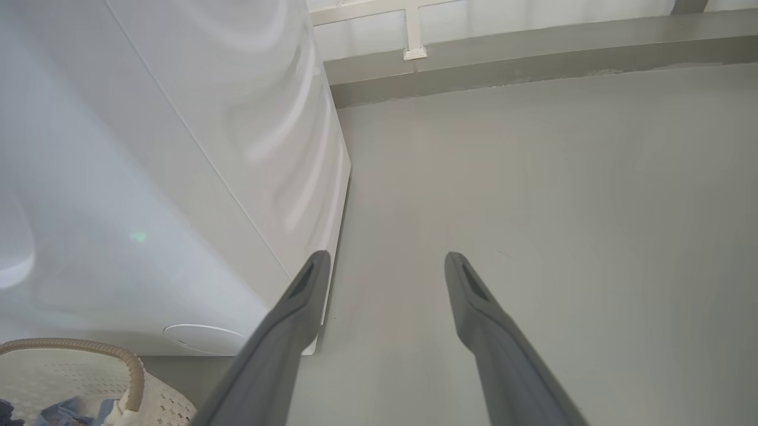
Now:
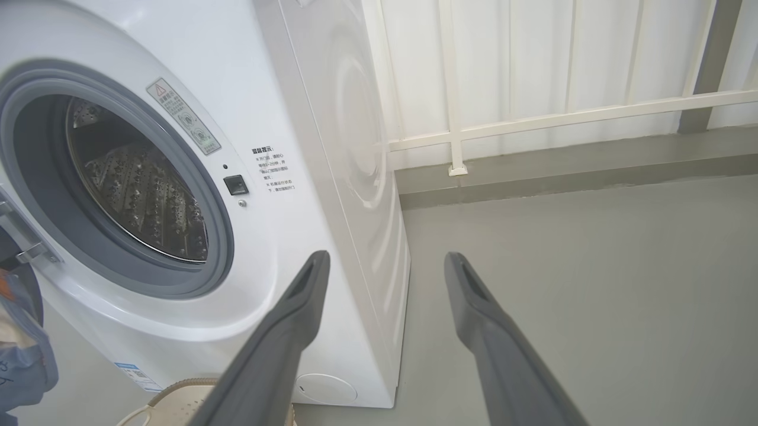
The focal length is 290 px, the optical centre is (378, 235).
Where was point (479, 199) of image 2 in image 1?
[439, 90]
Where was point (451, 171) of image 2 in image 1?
[406, 54]
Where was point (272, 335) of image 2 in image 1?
on the gripper
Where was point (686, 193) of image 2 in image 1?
[678, 83]
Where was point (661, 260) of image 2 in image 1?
[652, 157]
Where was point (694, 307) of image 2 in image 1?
[690, 212]
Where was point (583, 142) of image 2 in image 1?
[566, 21]
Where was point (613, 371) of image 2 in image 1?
[594, 291]
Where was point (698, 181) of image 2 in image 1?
[691, 71]
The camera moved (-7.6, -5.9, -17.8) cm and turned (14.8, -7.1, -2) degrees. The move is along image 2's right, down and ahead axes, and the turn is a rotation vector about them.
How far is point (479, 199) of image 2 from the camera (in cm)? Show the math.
In image 1: (439, 90)
Lens distortion: small
Corrected for the turn = (439, 90) rotated by (-14.8, 7.1, 2) degrees = (474, 174)
Shift in y = 174 - 199 = -25 px
Pixels from centre = 174 - 235 = -61 px
Depth = (focal length * move down - pixels from centre * move ahead) / shift = (290 * (-5.9) - (-61) * (-17.8)) / (-25) = (-1711 - 1085.8) / (-25) = -2796.8 / (-25) = 111.9 cm
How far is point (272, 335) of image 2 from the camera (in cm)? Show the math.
In image 1: it moves with the camera, so can't triangulate
Depth ~ 7.3 cm
